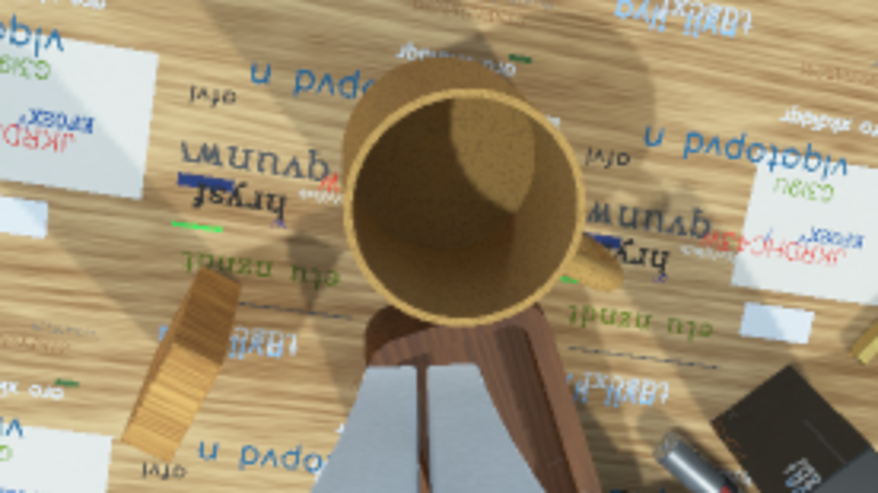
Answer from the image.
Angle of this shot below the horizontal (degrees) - 74°
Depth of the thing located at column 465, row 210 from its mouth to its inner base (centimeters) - 8.3 centimeters
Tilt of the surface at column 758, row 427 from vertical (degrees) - 0°
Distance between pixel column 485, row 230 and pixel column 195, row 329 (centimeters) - 12.1 centimeters
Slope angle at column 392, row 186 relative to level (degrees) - 0°
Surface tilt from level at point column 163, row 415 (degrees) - 0°
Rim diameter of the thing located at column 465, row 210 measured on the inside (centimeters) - 7.1 centimeters
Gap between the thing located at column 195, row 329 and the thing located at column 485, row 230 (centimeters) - 5.3 centimeters
